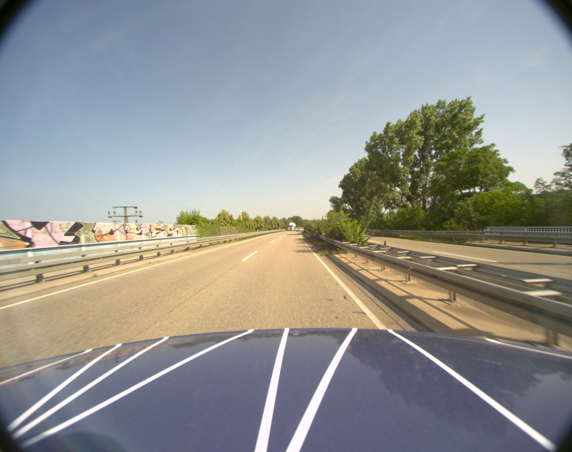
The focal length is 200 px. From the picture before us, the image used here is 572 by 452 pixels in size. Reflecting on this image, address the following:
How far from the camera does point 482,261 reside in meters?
9.61

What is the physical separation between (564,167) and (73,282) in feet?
110

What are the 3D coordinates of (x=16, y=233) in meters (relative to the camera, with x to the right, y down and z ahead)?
(-10.16, 0.21, 7.54)

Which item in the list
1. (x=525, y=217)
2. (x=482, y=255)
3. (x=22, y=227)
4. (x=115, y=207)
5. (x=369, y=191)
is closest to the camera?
(x=22, y=227)

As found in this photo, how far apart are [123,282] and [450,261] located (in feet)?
45.2

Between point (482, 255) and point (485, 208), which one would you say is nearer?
point (482, 255)

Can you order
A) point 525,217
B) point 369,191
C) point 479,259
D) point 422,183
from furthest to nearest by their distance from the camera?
point 369,191 → point 422,183 → point 525,217 → point 479,259

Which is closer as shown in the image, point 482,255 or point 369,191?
point 482,255

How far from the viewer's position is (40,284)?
5938 millimetres

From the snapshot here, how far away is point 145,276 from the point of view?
7.34 metres

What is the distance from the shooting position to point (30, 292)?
18.3 ft

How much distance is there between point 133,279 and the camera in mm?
6941

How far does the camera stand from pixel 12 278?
17.0ft

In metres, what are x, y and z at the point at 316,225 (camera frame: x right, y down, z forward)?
(3.18, -0.25, 21.69)

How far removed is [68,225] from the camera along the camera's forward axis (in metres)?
9.36

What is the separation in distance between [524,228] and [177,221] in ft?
104

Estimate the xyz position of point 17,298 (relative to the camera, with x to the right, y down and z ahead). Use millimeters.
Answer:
(-6668, 1747, 4973)

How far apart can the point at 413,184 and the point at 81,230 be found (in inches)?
1767

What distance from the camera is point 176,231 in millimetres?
17944

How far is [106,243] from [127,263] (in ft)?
7.83

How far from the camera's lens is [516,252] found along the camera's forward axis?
1146 centimetres

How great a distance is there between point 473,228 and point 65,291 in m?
26.5

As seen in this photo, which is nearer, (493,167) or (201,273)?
(201,273)
